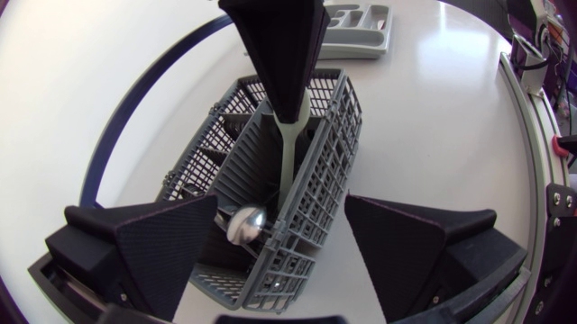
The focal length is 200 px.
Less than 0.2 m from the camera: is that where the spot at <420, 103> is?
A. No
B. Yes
A
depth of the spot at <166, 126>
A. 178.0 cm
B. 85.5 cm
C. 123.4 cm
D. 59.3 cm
D
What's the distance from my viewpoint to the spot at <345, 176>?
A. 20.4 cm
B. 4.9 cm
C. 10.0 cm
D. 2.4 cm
A
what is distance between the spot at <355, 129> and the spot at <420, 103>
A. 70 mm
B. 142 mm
B
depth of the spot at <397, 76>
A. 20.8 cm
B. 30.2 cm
B
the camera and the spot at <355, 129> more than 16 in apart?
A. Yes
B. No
B
